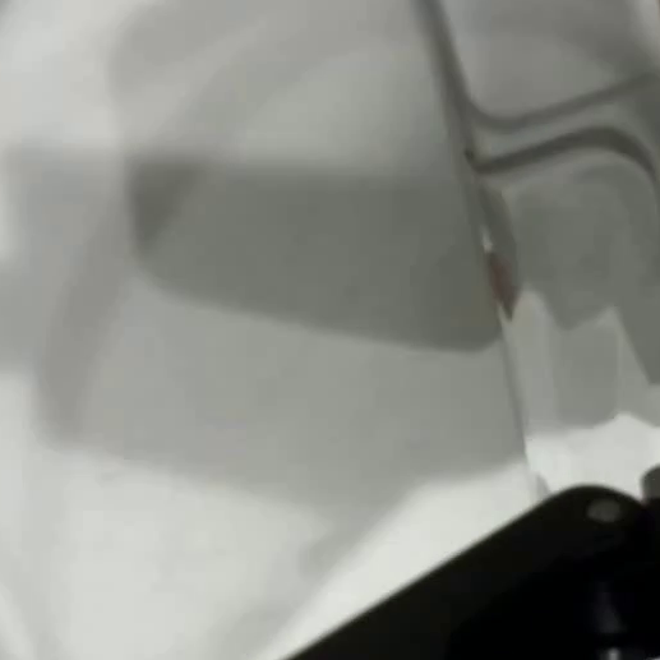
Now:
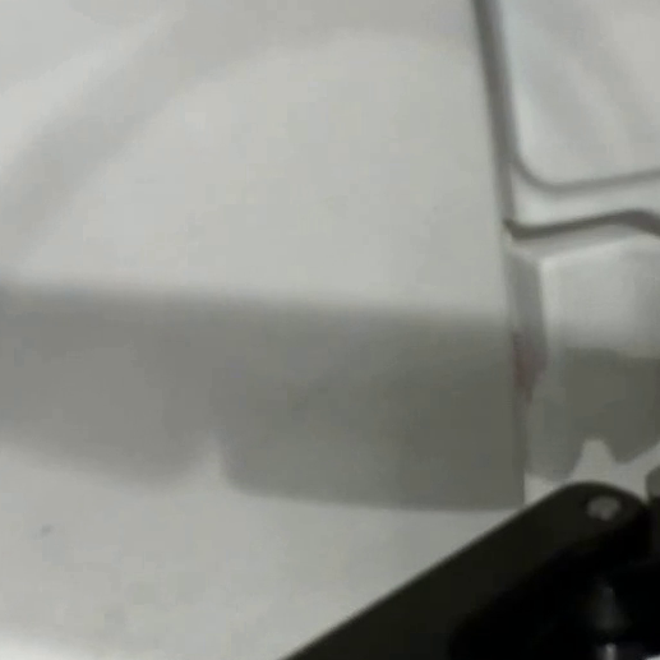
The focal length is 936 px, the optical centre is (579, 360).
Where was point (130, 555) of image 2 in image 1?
[179, 491]
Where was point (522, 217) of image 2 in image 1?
[480, 149]
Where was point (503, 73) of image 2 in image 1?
[446, 23]
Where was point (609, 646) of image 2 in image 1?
on the gripper
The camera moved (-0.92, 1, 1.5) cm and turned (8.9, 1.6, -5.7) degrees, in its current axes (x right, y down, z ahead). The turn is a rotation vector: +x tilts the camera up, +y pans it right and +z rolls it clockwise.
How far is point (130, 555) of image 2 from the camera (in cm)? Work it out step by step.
In image 1: (179, 491)
Lens distortion: small
Without the rotation = (179, 491) rotated by (-8.9, -1.6, 5.7) degrees = (115, 602)
Disparity in y = 602 - 555 = 47 px
Pixels from centre = 602 - 360 = 242 px
Depth = (focal length * move down - pixels from centre * move ahead) / disparity = (936 * 1 - 242 * 1.5) / 47 = (936 - 363) / 47 = 573 / 47 = 12.2 cm
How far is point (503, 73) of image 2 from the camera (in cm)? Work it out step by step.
In image 1: (446, 23)
Lens distortion: small
Without the rotation = (446, 23) rotated by (-8.9, -1.6, 5.7) degrees = (451, 166)
Disparity in y = 166 - 73 = 93 px
Pixels from centre = 166 - 360 = -194 px
Depth = (focal length * move down - pixels from centre * move ahead) / disparity = (936 * 1 - (-194) * 1.5) / 93 = (936 - (-291)) / 93 = 1227 / 93 = 13.2 cm
